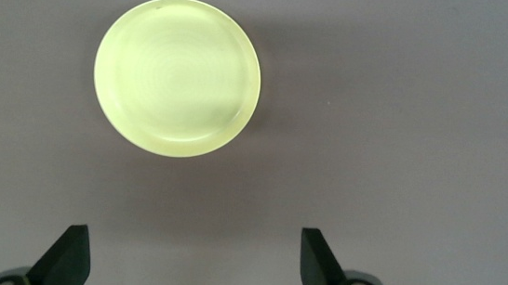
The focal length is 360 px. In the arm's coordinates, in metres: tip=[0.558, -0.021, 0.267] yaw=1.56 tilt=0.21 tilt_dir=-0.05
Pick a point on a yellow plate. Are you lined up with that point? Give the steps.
Yellow plate: at (177, 74)
Where the gripper would land: (211, 83)
Offset right in the image ~ -0.040 m
Offset up in the image ~ 0.011 m
Image right, in the arm's axes = (cos(yaw), sin(yaw)) = (cos(1.56), sin(1.56)) = (0.011, 1.000)
Image up, in the arm's axes = (-sin(yaw), cos(yaw)) = (-1.000, 0.011)
Move = offset right * image right + offset up * image up = -0.040 * (0.011, 1.000) + 0.011 * (-1.000, 0.011) = (-0.011, -0.040) m
New position = tip + move = (0.558, -0.021) + (-0.011, -0.040) = (0.547, -0.061) m
Length of the move = sqrt((-0.011)**2 + (-0.040)**2) = 0.041 m
Lined up (within 0.02 m)? 0.041 >= 0.02, so no
